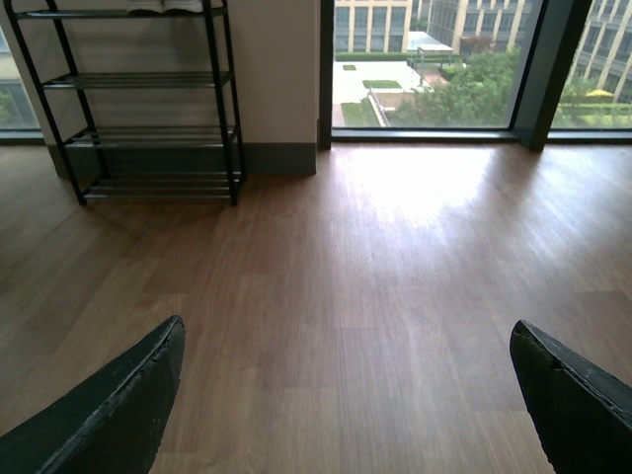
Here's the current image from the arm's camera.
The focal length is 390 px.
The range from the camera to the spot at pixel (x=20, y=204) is 3.9ft.
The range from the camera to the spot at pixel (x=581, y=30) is 4.8ft.
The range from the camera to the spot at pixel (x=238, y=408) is 2.1ft.
